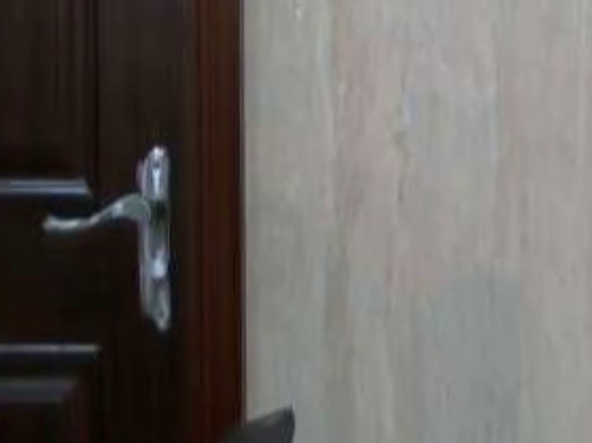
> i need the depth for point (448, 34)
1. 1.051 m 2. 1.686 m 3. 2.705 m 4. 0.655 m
4
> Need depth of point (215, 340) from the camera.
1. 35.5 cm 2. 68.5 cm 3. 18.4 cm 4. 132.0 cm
2
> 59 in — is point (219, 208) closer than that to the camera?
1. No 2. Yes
2
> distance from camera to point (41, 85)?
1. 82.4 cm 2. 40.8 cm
1
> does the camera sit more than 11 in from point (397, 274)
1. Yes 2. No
1
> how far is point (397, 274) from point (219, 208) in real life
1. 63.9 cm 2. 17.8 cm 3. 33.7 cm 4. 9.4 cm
2
